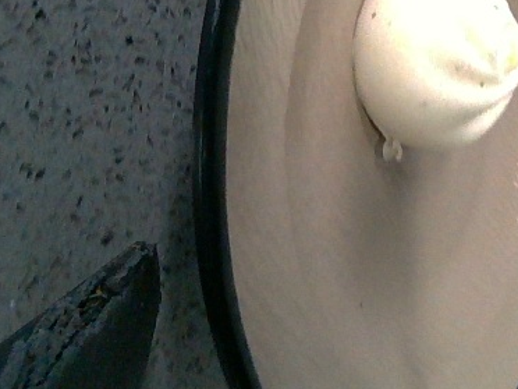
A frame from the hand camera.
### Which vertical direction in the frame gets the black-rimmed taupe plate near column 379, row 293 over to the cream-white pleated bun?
up

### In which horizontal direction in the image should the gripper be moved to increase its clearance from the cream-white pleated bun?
left

